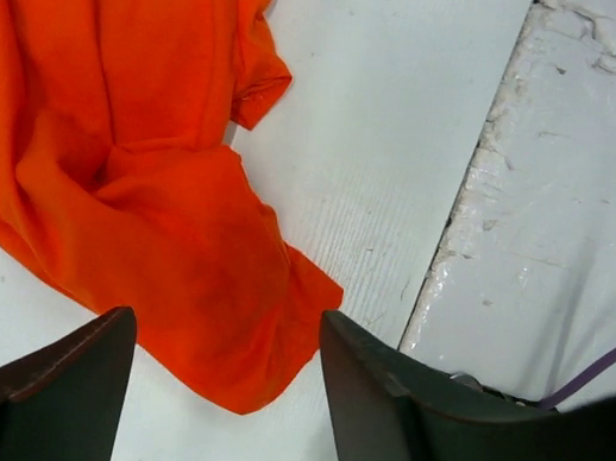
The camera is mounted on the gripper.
The fingertips would come level with the orange t-shirt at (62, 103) after a forward move of 17.7 cm.
Compared with the fingertips, the orange t-shirt sits off to the side by 10.8 cm left.
